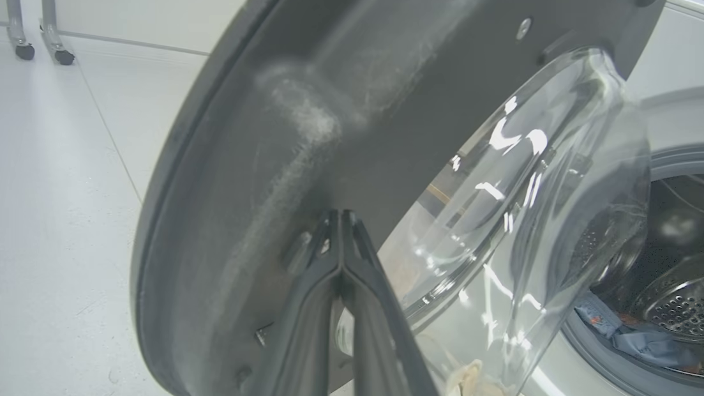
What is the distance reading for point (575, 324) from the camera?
1.494 ft

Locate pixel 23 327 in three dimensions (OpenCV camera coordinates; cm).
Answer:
(-53.6, 21.2, 48.8)

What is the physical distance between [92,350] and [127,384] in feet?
0.282

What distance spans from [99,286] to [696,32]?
3.097 feet

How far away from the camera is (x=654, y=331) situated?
0.437 metres

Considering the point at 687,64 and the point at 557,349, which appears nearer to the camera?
the point at 687,64

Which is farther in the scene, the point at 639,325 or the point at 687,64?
the point at 639,325

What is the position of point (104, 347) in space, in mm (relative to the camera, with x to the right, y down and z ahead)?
(-412, 249, 515)

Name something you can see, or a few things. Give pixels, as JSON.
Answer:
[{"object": "washing machine door", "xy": [250, 154]}]

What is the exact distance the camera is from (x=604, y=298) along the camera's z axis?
48.2 centimetres

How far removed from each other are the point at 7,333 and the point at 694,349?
1.026 m

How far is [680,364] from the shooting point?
41.2 centimetres

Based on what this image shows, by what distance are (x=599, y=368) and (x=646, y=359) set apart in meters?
0.062

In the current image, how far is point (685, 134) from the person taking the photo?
323 mm

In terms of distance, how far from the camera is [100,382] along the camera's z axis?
47.7 cm

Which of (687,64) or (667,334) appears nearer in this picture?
(687,64)

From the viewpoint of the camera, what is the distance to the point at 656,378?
40.2cm

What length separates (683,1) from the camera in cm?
29.5
